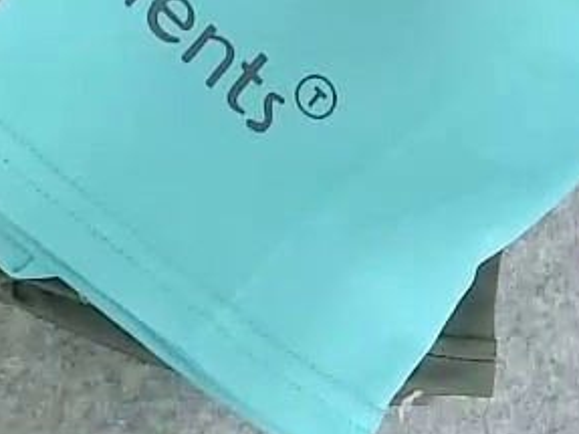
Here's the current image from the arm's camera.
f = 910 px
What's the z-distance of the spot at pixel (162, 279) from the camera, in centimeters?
22.1 centimeters
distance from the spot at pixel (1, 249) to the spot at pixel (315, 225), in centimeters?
8.1 centimeters
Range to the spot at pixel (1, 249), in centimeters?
22.3 centimeters
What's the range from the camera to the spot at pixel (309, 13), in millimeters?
251 millimeters
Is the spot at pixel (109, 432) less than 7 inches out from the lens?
Nope
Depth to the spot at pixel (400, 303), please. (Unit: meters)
0.238 meters
